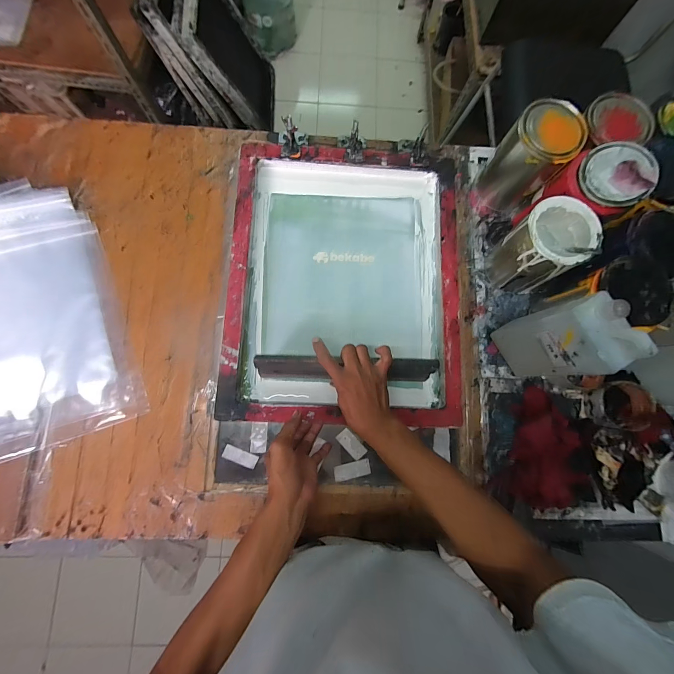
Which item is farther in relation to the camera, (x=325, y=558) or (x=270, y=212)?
(x=270, y=212)

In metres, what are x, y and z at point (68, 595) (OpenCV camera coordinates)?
(-0.941, 0.905, 1.072)

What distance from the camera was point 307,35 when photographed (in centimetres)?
149.8

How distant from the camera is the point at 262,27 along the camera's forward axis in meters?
1.341

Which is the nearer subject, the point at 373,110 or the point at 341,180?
the point at 341,180

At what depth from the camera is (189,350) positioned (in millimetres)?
542

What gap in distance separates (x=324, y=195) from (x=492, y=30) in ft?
2.685

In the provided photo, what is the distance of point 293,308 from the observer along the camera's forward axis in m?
0.564

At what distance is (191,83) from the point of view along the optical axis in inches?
46.86

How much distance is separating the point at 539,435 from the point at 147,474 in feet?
2.194

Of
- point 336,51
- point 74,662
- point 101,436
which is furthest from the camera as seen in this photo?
point 336,51

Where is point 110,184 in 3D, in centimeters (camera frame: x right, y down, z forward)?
(-42.8, -28.9, 57.9)

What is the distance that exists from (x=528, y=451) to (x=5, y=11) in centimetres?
196.9

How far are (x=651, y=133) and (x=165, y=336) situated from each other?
86.2 cm

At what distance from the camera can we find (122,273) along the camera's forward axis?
55.4cm

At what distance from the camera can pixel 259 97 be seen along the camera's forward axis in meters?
1.512

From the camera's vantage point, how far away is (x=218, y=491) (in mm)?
507

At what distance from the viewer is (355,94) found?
1.497 meters

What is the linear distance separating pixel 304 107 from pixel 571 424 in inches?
68.01

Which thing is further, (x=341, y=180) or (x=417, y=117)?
(x=417, y=117)

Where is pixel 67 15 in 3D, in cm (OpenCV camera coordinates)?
(-91.5, -109.1, 103.7)

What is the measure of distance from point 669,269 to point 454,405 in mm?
371

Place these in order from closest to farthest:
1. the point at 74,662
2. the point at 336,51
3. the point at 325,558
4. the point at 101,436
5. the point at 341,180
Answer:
the point at 325,558
the point at 101,436
the point at 341,180
the point at 74,662
the point at 336,51
